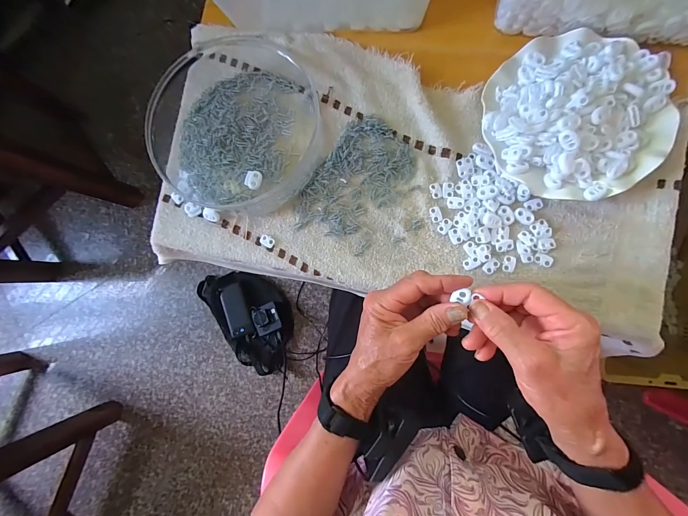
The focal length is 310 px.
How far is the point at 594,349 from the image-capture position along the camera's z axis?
0.729 feet

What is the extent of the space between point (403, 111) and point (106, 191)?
970mm

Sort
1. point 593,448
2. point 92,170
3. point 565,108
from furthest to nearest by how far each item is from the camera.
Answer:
point 92,170
point 565,108
point 593,448

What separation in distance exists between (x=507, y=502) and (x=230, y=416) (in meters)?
0.795

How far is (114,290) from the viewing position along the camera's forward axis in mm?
939

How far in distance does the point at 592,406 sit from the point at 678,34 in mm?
399

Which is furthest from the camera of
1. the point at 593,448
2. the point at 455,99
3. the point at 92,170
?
the point at 92,170

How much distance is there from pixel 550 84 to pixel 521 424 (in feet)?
1.130

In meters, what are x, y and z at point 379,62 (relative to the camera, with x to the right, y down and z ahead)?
(0.043, -0.241, 0.382)

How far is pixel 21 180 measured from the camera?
802 millimetres

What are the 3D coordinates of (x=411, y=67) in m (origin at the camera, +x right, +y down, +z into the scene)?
(0.079, -0.225, 0.366)

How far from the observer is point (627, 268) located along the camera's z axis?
33.3 cm

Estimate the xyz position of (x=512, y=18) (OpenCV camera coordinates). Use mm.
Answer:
(188, -266, 344)

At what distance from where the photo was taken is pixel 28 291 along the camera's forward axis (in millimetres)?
934

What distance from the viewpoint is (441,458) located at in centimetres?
32.5

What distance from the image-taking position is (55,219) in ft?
3.047

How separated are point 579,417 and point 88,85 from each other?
1.291 metres

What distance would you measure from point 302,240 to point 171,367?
77.2 centimetres

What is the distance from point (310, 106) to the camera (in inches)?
15.29

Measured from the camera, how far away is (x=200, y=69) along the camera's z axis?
0.415 meters

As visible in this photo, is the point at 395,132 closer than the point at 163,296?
Yes

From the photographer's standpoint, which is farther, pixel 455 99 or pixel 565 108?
pixel 455 99

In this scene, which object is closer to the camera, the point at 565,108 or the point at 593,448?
the point at 593,448
